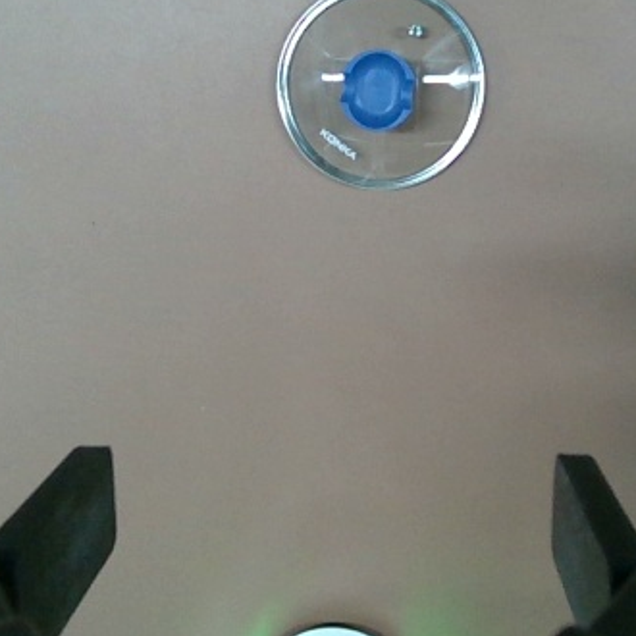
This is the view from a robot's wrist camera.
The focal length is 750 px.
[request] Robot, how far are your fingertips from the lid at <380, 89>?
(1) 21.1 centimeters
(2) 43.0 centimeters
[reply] 2
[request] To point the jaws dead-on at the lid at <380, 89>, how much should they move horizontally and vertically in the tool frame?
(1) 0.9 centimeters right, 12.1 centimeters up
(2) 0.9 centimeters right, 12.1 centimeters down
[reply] 1
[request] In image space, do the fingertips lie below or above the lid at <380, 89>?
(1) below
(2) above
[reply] 1
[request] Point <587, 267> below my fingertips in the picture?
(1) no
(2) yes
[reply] 1
